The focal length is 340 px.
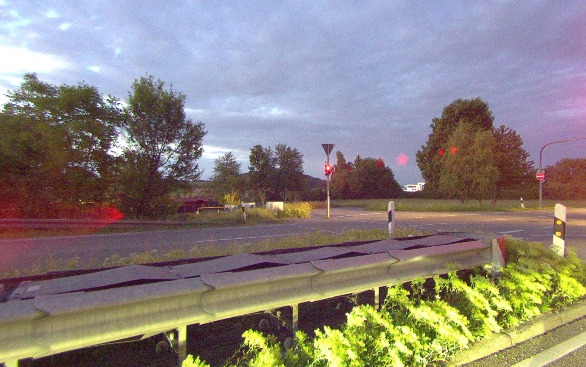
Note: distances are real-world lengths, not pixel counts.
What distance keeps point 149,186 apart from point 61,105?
5250 millimetres

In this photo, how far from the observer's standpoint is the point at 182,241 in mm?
10268

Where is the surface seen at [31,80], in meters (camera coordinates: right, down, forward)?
(-12.02, -4.52, 15.29)

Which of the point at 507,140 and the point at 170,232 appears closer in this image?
the point at 170,232

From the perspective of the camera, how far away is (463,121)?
133 ft

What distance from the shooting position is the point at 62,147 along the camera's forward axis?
14847 millimetres

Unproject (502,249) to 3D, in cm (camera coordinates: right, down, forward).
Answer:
(307, 93, 502)

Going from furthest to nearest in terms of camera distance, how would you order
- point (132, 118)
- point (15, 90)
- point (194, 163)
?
point (194, 163) → point (132, 118) → point (15, 90)

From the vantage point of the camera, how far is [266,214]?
18.4 m

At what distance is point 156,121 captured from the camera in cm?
1603

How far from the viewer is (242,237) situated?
10906mm

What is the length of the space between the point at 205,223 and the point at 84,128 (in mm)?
6295

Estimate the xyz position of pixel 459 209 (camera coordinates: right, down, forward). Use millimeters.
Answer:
(13451, 2029, 27760)

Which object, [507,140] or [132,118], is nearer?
[132,118]

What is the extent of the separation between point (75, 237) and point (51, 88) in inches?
280

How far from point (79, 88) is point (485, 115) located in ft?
131

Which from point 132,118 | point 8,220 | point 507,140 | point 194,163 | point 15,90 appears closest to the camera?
point 8,220

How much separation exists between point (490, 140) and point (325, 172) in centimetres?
2130

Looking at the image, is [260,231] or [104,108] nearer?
[260,231]

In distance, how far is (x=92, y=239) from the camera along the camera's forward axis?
1099 centimetres

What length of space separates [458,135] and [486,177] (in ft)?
15.4

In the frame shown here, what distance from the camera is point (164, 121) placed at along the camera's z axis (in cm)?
1635

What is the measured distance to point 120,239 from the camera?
10742 millimetres
